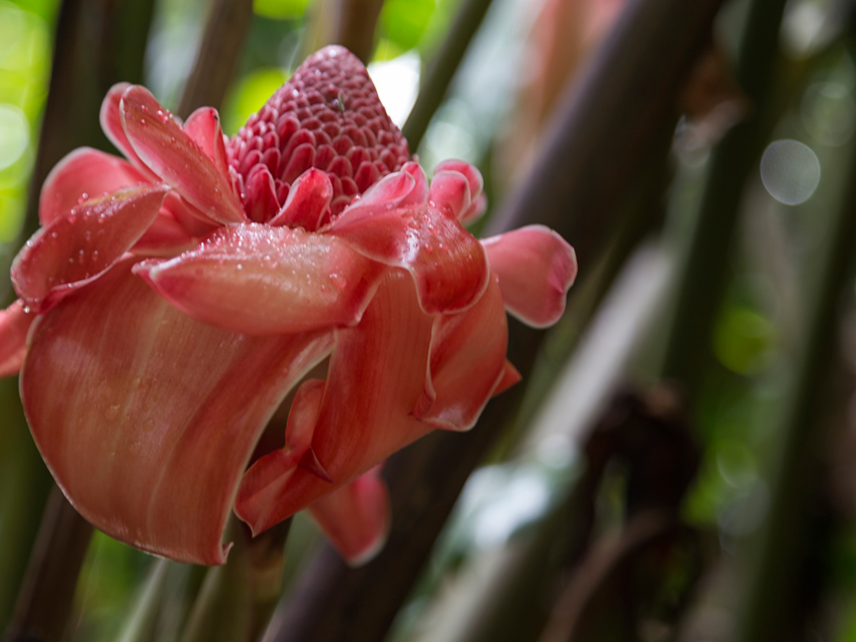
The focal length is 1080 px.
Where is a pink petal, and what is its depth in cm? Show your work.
Location: (154, 412)
Edge pixels: (62, 300), (226, 549)
Apparent span = sqrt((226 - 62)^2 + (549 - 300)^2) = 298 px
Actual span ≈ 6.3 cm
Distance from the camera = focal length * actual span / apparent span = 1080 * 6.3 / 298 = 22.8 cm
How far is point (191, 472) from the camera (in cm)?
22.5
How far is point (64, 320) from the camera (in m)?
0.235
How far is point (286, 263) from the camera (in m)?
0.222
